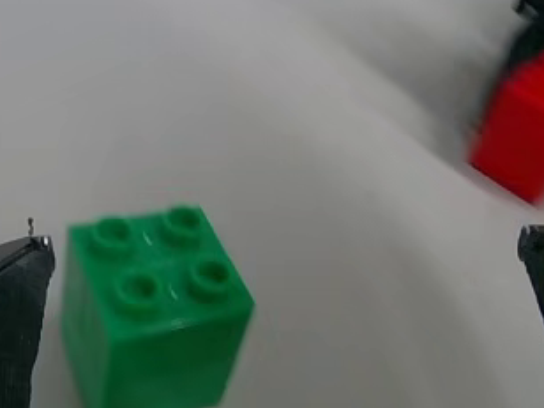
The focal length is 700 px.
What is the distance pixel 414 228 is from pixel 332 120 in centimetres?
5.6

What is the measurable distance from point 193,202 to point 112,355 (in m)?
0.084

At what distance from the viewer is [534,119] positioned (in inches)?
9.42

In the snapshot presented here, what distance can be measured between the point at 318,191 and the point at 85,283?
10.6 cm

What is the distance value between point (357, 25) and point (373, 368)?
0.193 meters

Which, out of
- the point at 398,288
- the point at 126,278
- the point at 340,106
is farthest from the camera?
the point at 340,106

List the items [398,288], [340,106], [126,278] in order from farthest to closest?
[340,106] > [398,288] > [126,278]

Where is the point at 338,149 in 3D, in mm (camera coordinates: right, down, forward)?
(23, -19, 248)

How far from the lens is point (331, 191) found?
229mm

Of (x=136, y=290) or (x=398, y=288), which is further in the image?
(x=398, y=288)

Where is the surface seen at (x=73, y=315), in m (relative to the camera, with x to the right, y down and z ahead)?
(-0.044, 0.024, 0.150)

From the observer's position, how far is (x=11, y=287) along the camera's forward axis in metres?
0.083

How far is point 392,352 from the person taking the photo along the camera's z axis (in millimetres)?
181

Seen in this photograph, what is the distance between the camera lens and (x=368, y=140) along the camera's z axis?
257mm

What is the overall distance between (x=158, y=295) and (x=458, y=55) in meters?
0.237

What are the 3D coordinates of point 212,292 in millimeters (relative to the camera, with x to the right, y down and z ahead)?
(-12, 17, 135)

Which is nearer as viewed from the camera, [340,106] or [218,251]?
[218,251]

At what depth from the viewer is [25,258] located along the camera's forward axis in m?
0.091

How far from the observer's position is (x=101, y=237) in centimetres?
14.1

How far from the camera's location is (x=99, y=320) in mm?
131

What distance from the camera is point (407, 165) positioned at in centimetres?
25.2

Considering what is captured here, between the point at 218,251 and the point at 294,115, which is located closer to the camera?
the point at 218,251

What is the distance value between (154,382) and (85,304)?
2.1 centimetres
